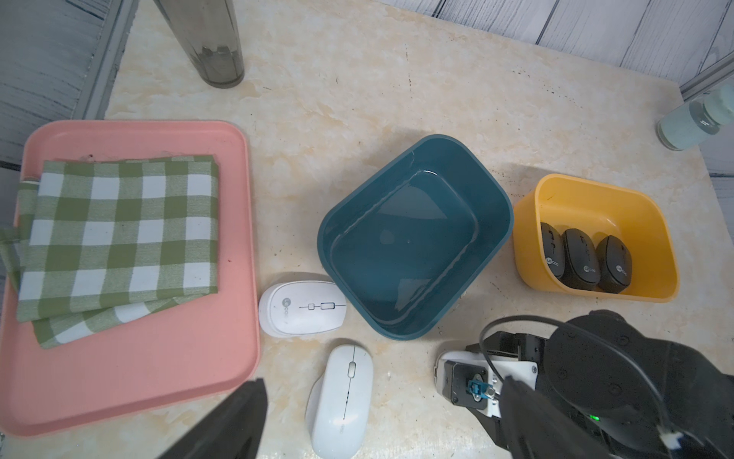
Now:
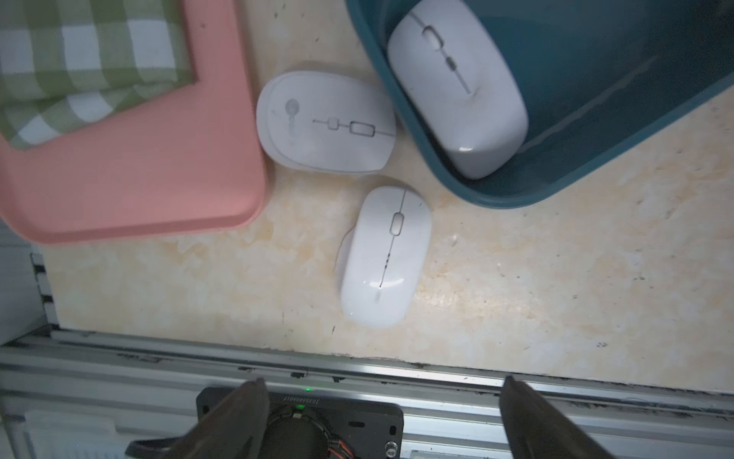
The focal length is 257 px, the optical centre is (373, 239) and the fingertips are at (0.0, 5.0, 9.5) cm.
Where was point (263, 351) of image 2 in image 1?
out of view
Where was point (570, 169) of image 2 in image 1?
[441, 307]
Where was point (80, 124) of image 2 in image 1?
[116, 324]
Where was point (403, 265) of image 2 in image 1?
[358, 400]
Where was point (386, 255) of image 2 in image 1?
[346, 393]
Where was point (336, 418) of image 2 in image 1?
out of view
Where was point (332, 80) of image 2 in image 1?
[310, 283]
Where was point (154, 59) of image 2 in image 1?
[197, 282]
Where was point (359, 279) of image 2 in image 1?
[326, 418]
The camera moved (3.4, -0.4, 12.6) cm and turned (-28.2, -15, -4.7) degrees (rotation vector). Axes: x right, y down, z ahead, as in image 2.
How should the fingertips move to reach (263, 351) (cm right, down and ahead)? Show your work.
Match in image 1: out of view, so can't triangulate
Depth by eye ~ 23.8 cm
Right of the camera ~ -10.2 cm
Down from the camera ~ 9.7 cm
From the fingertips = (right, down, depth) - fingertips = (-10.2, 9.7, 23.8) - (0.0, 5.0, 9.5) = (-10.2, 4.7, 14.3) cm
Between the fingers? no
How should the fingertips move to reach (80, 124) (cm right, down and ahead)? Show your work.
Match in image 1: (116, 324)
Lens distortion: small
With the camera's turn undone = (116, 324) rotated by (28.2, 15, 4.7) degrees = (227, 175)
Parallax in x = 227 - 80 = 147 px
Pixels from centre = 227 - 373 = -146 px
Depth = (focal length * move right - pixels from centre * move ahead) / parallax = (257 * 3.4 - (-146) * 12.6) / 147 = (873.8 - (-1839.6)) / 147 = 2713.4 / 147 = 18.5 cm
Right of the camera ~ -21.1 cm
Down from the camera ~ -7.8 cm
From the fingertips = (right, down, depth) - fingertips = (-21.1, -7.8, 18.5) - (0.0, 5.0, 9.5) = (-21.1, -12.8, 9.0) cm
Between the fingers? no
